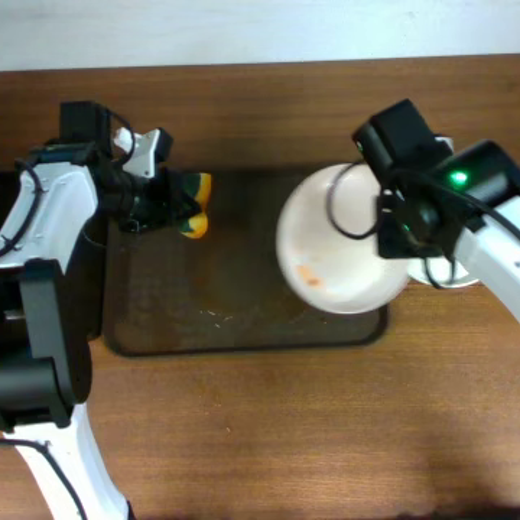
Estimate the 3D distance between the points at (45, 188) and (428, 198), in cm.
36.3
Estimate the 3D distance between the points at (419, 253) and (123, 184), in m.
0.367
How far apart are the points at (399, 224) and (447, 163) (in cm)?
17.2
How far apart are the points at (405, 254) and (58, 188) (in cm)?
34.8
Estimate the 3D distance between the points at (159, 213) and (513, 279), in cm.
49.7
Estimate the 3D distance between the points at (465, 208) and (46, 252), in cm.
33.9
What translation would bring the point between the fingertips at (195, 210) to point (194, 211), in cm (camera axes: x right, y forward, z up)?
0.0, -1.1, -0.3
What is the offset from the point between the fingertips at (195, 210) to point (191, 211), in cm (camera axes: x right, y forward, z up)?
-0.3, -1.8, -0.3
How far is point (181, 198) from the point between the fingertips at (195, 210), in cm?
3.6
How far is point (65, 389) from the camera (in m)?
0.522
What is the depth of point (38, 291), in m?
0.508
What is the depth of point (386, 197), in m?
0.684
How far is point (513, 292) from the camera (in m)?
0.481
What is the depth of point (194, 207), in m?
0.928
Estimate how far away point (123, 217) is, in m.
0.818
